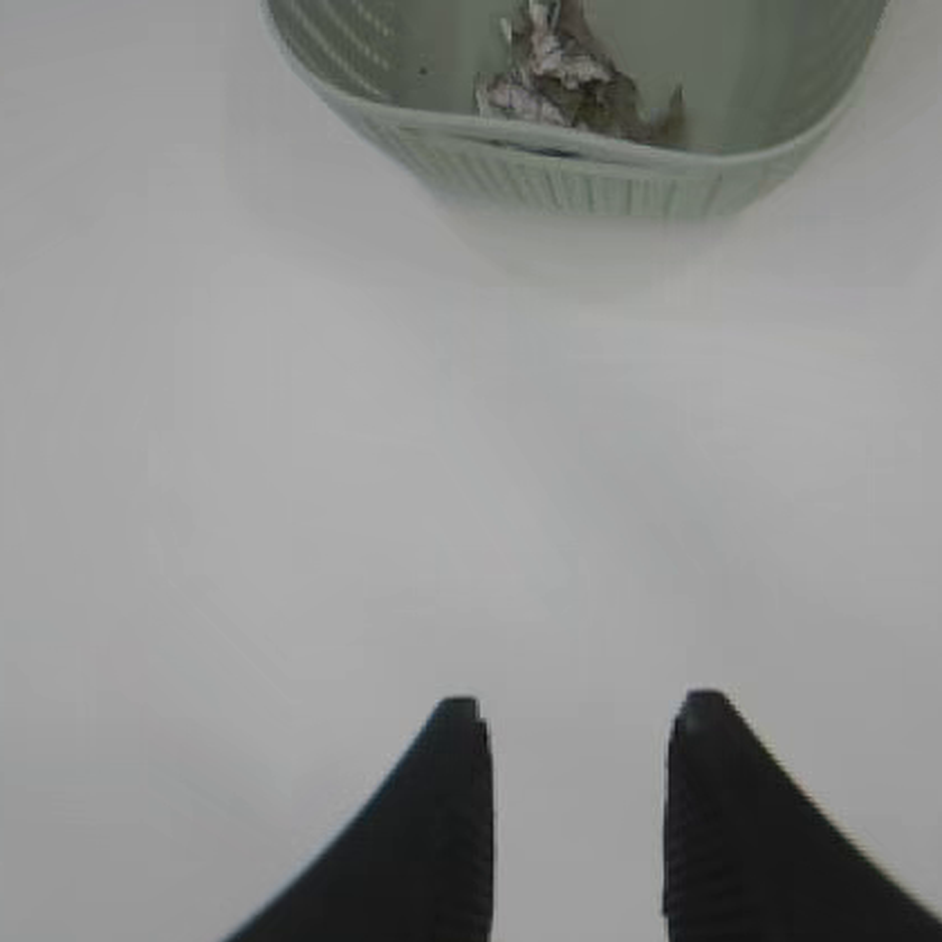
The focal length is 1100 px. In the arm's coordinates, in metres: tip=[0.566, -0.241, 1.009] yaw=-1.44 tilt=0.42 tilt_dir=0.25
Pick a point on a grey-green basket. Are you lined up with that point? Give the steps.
Grey-green basket: pixel (599, 171)
Going straight down, the gripper lands at: (599, 570)
Error right in the image: about 0.003 m
Error up in the image: about 0.104 m
Image right, in the arm's axes = (cos(yaw), sin(yaw)) = (cos(-1.44), sin(-1.44)) = (0.130, -0.991)
Image up, in the arm's axes = (-sin(yaw), cos(yaw)) = (0.991, 0.130)
Move = error right * image right + error up * image up = 0.003 * (0.130, -0.991) + 0.104 * (0.991, 0.130) = (0.103, 0.011) m
New position = tip + move = (0.566, -0.241) + (0.103, 0.011) = (0.669, -0.230) m
Distance to move = sqrt(0.103^2 + 0.011^2) = 0.104 m
Lined up (within 0.02 m)? 0.104 >= 0.02, so no
